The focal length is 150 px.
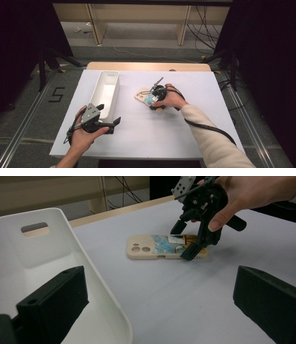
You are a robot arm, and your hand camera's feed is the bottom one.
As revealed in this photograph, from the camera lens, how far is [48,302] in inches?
2.34

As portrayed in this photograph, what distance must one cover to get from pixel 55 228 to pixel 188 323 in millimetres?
278

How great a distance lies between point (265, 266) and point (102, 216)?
46.7 centimetres

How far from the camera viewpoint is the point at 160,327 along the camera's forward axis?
0.203 metres

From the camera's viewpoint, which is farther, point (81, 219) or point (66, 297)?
point (81, 219)

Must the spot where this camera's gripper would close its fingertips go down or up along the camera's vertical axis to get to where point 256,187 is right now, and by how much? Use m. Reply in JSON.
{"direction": "up", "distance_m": 0.113}

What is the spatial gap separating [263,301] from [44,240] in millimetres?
328

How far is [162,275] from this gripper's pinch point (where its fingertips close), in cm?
16.6

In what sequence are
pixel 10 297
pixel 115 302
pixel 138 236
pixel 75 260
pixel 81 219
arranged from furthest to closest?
pixel 81 219 → pixel 138 236 → pixel 75 260 → pixel 10 297 → pixel 115 302

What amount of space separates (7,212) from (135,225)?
1.476 metres

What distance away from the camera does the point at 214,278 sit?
0.898 ft

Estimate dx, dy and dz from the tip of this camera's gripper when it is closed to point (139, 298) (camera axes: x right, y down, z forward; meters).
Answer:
(-0.023, 0.052, 0.124)

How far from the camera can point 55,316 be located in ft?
0.208

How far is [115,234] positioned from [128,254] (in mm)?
105

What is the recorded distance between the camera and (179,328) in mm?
201

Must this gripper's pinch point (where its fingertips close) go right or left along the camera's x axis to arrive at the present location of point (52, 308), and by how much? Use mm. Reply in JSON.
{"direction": "left", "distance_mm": 49}

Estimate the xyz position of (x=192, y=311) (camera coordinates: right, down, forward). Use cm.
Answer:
(6.6, 7.5, 22.2)

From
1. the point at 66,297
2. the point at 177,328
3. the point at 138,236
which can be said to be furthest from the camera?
the point at 138,236

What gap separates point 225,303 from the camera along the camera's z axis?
0.233 m

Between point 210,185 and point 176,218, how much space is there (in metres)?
0.213

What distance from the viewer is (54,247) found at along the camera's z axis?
0.293 meters

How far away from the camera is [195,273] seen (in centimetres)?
28.2

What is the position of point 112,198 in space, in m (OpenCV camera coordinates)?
(-0.482, -0.846, 2.082)

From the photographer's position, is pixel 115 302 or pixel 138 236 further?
pixel 138 236

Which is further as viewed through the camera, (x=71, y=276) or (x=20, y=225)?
(x=20, y=225)

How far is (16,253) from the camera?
267 mm

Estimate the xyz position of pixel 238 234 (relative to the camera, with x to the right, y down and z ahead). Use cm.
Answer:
(23.9, -6.5, 39.3)
